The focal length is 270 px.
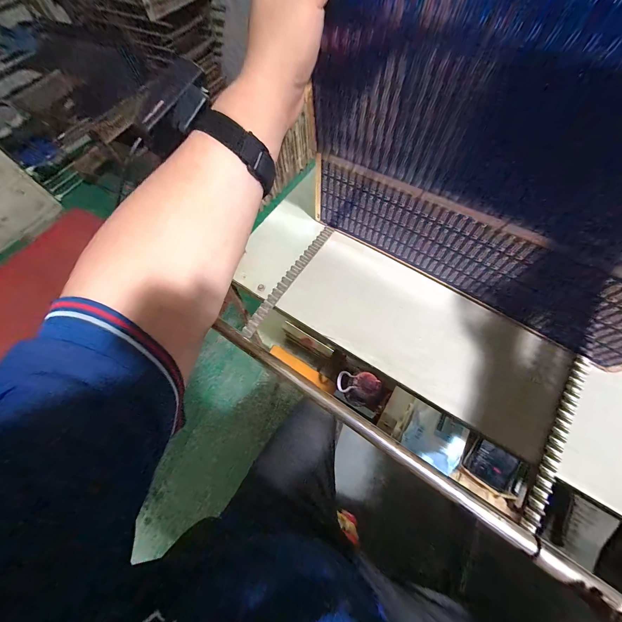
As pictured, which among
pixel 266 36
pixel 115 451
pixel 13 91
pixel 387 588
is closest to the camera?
pixel 115 451

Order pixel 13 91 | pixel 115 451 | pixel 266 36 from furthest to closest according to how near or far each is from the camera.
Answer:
pixel 13 91, pixel 266 36, pixel 115 451

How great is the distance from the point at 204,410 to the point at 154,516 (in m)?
0.397

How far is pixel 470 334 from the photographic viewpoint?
44.0 centimetres

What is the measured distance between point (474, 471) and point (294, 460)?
0.354m

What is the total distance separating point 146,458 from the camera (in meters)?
0.194

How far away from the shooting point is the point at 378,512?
101.3cm

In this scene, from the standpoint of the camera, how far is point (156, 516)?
3.305ft

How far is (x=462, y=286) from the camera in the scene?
0.433m

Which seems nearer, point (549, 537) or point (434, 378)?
point (434, 378)

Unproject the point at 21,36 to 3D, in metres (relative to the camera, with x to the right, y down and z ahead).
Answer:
(-1.494, -1.416, 1.375)

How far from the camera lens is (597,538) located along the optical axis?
1.488ft

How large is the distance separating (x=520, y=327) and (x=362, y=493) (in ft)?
3.141

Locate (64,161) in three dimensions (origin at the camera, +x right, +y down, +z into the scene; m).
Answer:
(-1.638, -0.995, 1.774)

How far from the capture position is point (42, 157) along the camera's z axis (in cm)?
161.6

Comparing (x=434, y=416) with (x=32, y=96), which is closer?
(x=434, y=416)

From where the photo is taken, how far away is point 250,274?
47.9 cm

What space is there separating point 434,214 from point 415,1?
251mm

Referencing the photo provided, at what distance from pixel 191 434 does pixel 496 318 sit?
1130mm

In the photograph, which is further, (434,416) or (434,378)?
(434,416)

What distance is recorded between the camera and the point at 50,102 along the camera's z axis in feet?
4.969

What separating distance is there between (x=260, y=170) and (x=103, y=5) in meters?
2.148

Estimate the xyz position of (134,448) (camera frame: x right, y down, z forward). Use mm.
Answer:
(-124, 96, 187)
